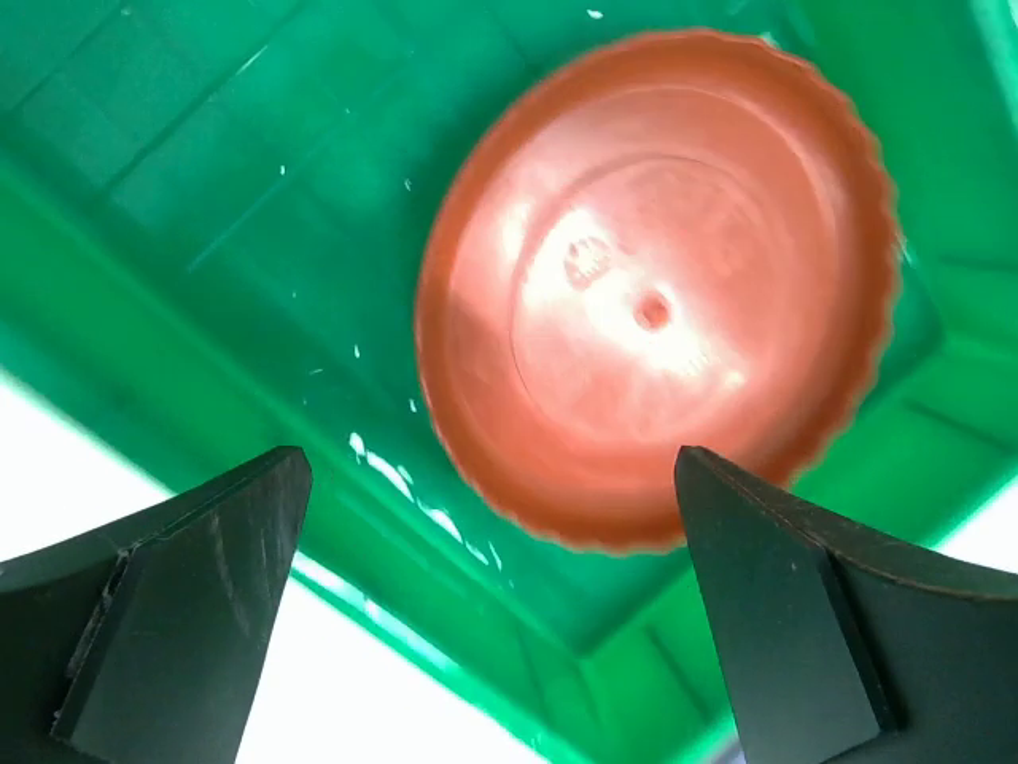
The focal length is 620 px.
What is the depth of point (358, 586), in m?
0.181
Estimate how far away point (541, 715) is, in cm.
21.6
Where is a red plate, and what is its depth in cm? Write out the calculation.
Pixel: (659, 274)
Endpoints: (431, 412), (878, 162)
Apparent size = sqrt((878 - 431)**2 + (412 - 162)**2) = 512 px
Actual size ~ 17.2 cm
Distance from the camera = focal length * actual size / apparent size = 620 * 17.2 / 512 = 20.8 cm
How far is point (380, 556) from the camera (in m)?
0.202
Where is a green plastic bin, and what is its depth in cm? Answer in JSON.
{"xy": [228, 171], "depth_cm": 18.2}
